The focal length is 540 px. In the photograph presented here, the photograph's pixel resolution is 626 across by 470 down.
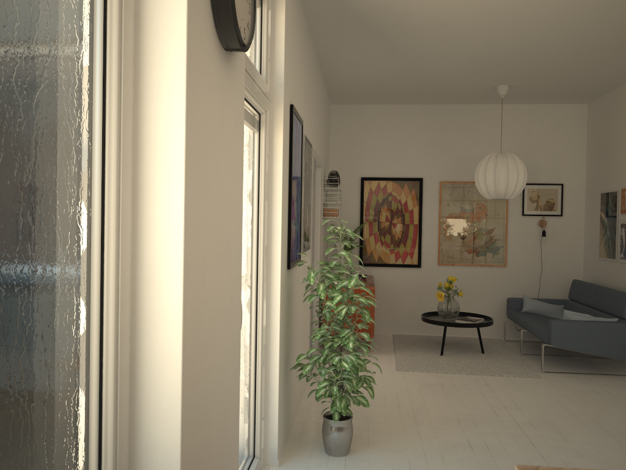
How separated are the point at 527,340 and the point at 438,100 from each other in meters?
3.11

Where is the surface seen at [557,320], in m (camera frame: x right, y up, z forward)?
(2.28, -0.83, 5.06)

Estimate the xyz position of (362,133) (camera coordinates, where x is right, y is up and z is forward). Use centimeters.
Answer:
(64, 125, 691)

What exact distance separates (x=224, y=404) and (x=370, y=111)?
5571 mm

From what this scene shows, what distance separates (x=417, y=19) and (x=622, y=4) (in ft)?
4.48

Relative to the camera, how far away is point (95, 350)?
1306 mm

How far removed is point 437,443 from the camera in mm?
3446

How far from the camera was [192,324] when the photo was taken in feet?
4.87

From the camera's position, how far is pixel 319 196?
5609 mm

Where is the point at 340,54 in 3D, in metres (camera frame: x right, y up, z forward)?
(0.24, 1.58, 4.87)

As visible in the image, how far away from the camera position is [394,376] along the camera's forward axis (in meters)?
4.96

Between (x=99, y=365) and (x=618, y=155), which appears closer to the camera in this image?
(x=99, y=365)

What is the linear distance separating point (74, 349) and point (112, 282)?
0.63 ft

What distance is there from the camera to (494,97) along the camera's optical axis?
252 inches

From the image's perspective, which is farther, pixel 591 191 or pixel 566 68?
pixel 591 191

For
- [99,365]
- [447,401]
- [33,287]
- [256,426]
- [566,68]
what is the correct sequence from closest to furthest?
[33,287] → [99,365] → [256,426] → [447,401] → [566,68]

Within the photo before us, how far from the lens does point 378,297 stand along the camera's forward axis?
6.92m

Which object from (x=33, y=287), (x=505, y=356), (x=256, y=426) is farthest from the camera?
(x=505, y=356)

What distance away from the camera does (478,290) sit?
6805 millimetres

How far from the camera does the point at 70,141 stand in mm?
1180

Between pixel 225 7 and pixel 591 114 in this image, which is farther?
pixel 591 114

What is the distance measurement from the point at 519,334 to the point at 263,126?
5091mm

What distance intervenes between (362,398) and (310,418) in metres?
0.80
